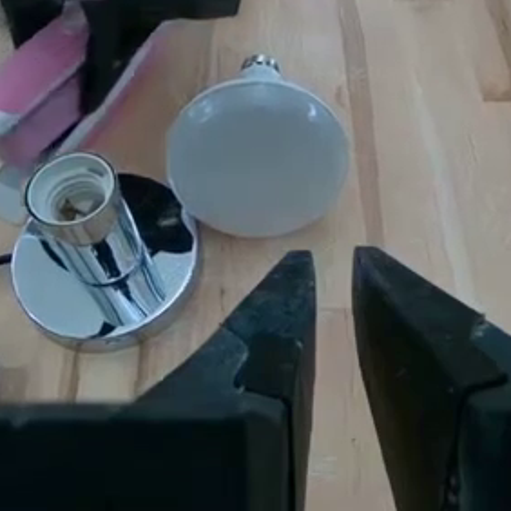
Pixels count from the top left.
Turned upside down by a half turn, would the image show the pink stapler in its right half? yes
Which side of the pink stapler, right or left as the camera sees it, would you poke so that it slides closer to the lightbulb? left
